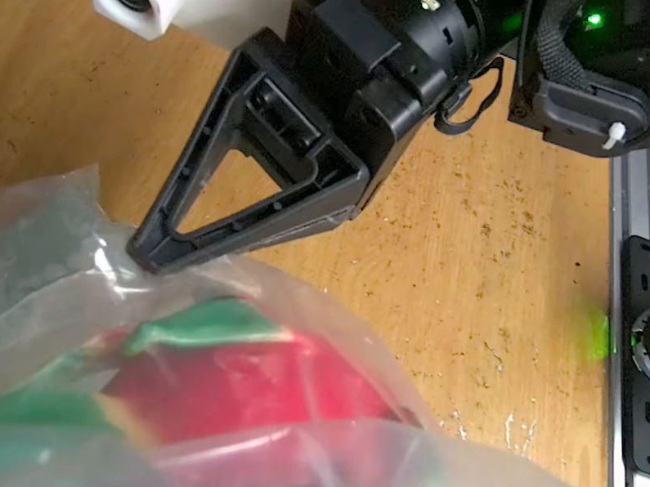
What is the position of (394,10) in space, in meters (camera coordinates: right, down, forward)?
(0.026, -0.081, 0.199)

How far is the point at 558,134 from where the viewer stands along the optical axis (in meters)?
0.23

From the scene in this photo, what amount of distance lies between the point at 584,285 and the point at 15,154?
0.49m

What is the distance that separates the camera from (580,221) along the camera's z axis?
52.5 cm

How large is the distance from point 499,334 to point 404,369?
9.2 centimetres

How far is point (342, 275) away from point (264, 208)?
24.9cm

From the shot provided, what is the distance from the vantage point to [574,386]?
1.499ft

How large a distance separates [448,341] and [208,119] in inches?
12.13

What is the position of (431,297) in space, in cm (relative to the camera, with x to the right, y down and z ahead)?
(8.9, 4.2, 45.6)

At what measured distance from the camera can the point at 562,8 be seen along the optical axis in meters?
0.20

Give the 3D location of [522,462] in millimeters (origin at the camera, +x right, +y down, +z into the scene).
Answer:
(130, 134, 365)

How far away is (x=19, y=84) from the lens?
442 mm

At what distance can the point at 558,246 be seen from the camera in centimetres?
50.7

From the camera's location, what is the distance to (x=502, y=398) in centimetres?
43.8

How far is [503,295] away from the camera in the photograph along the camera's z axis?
1.555 ft

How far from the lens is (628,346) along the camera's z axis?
1.548ft

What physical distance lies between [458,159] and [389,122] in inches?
13.98
